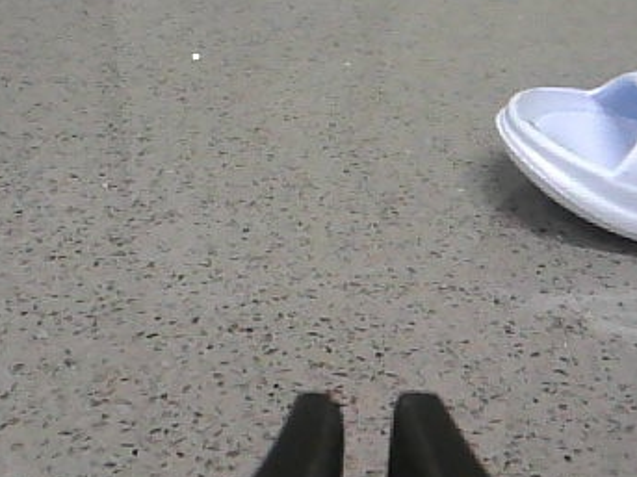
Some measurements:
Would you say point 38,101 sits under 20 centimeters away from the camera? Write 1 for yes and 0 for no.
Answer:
0
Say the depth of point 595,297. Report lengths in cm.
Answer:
It's 27.7 centimeters away.
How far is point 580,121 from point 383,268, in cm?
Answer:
About 10.9 centimeters apart.
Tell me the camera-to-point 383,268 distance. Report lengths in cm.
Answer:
Roughly 28.4 centimeters.
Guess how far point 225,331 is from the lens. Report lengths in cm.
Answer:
The depth is 25.3 centimeters.
